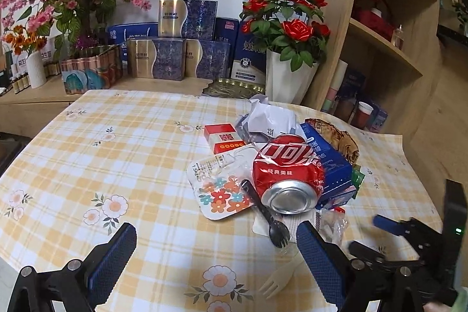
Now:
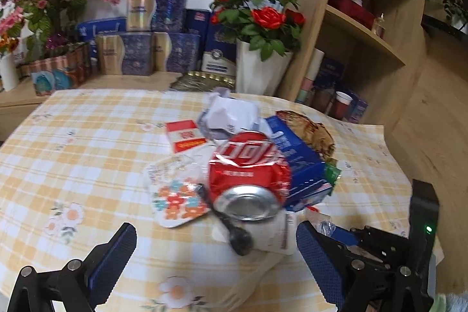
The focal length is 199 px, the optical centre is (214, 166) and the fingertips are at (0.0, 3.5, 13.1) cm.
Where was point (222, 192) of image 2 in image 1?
[267, 187]
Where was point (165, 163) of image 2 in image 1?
[208, 162]
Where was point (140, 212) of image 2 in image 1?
[185, 206]
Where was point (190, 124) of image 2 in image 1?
[228, 128]
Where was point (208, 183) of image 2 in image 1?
[253, 180]
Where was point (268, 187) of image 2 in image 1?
[308, 183]
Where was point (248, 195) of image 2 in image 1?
[292, 189]
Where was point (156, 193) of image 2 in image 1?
[201, 188]
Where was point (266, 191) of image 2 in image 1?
[307, 186]
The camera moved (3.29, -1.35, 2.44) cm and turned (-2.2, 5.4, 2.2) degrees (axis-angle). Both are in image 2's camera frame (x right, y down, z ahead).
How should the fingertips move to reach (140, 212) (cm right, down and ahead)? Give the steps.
Same point in image 1: (185, 206)
Lens distortion: too large to triangulate
Estimated depth: about 24.3 cm
Right of the camera: about -9.7 cm
Down from the camera: about 6.1 cm
From the fingertips = (right, down, depth) - fingertips = (-9.7, 6.1, 24.3) - (0.0, 3.5, 13.1) = (-9.7, 2.6, 11.2) cm
Between the fingers? no
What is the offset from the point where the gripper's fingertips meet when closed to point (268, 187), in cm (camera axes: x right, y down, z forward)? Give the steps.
Same point in image 1: (308, 183)
Lens distortion: too large to triangulate
Estimated depth: about 20.7 cm
Right of the camera = (x - centre x) * depth / focal length = (268 - 214) * 20.7 / 199 = 5.6 cm
Down from the camera = (y - centre y) * depth / focal length = (187 - 166) * 20.7 / 199 = 2.2 cm
From the fingertips = (right, down, depth) - fingertips = (5.6, 2.2, 20.7) - (0.0, 3.5, 13.1) = (5.6, -1.3, 7.6) cm
Between the fingers? no
